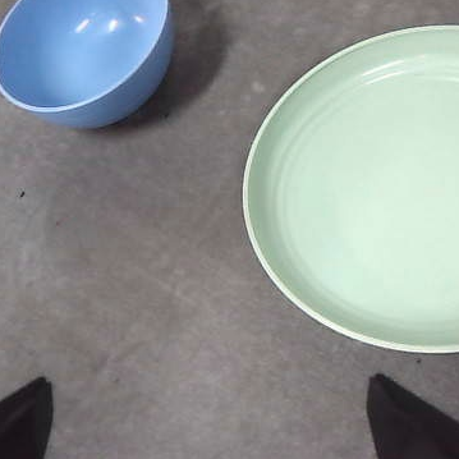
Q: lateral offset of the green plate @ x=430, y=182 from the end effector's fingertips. 12.7 cm right
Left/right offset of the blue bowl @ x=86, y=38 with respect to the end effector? 9.7 cm left
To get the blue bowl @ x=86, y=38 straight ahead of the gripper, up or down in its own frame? up
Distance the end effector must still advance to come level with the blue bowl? 38.1 cm
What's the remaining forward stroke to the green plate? 22.3 cm
